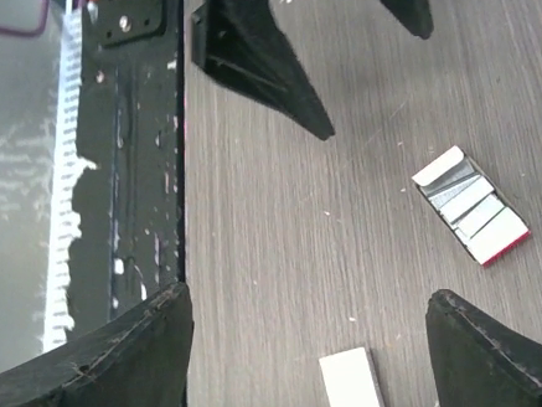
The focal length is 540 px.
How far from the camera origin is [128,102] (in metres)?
0.489

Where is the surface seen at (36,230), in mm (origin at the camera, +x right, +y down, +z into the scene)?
(-204, 24, 489)

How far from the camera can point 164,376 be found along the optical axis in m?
0.124

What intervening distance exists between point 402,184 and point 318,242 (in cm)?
7.2

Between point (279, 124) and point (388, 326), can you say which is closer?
point (388, 326)

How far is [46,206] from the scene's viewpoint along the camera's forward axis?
492 mm

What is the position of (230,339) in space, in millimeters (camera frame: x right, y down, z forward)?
(-29, 98, 387)

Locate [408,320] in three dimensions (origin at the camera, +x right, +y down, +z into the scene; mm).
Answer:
(90, 76, 340)

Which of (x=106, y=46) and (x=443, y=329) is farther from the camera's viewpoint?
(x=106, y=46)

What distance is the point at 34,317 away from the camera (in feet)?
1.520

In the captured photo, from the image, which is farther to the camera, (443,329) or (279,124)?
(279,124)

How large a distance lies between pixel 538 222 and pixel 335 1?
234 mm

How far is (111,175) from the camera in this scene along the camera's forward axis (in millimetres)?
472

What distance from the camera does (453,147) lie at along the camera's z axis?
34.5cm

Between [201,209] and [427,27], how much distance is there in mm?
213

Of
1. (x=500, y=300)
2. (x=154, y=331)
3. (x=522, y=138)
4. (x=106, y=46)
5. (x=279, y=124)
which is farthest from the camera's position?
(x=106, y=46)

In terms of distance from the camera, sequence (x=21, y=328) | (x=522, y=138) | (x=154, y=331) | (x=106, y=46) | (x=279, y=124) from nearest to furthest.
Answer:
(x=154, y=331) < (x=522, y=138) < (x=279, y=124) < (x=21, y=328) < (x=106, y=46)

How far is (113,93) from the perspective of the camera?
0.498 meters

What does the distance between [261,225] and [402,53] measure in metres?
0.164

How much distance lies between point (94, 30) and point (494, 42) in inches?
14.06

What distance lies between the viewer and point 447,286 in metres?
0.336

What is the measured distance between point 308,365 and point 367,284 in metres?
0.068

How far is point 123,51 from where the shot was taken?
0.508 meters
